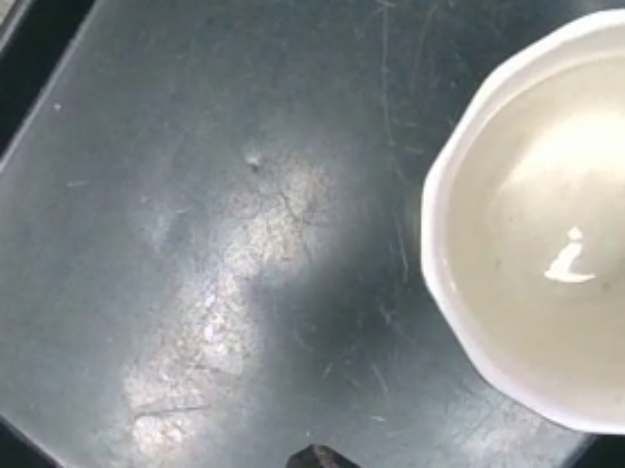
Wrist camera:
How far off is the black tray at (171, 310) from whoever took this picture?
The black tray at (171, 310) sits about 33.4 cm away.
How far away from the viewer does the spot at (16, 34) sit?
The spot at (16, 34) sits about 31.6 cm away.
